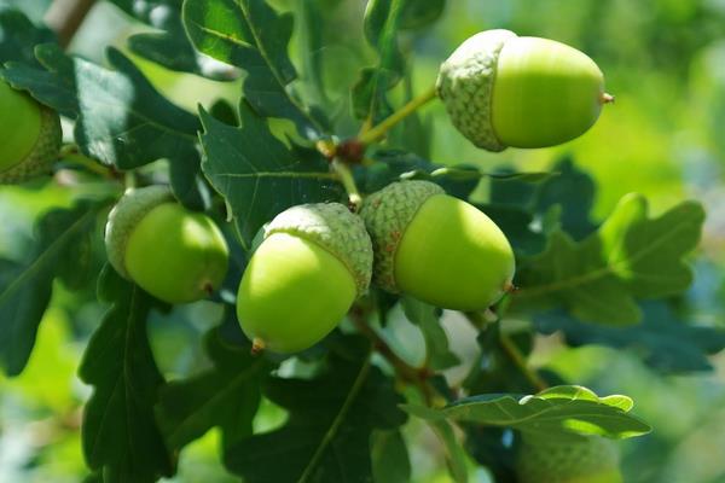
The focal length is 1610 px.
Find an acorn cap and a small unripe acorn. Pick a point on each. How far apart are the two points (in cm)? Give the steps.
Acorn cap: at (473, 86), depth ~ 24.8 cm
Small unripe acorn: at (520, 91), depth ~ 24.4 cm
Gap in the image plane ~ 0.7 cm
Depth gap = 24.8 - 24.4 = 0.4 cm
Distance = sqrt(gap in the image plane**2 + depth gap**2) = sqrt(0.7**2 + 0.4**2) = 0.8 cm
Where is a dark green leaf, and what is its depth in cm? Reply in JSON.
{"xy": [544, 412], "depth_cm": 24.6}
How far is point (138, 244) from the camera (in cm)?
25.3
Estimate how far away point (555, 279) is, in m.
0.319
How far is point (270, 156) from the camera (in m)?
0.256
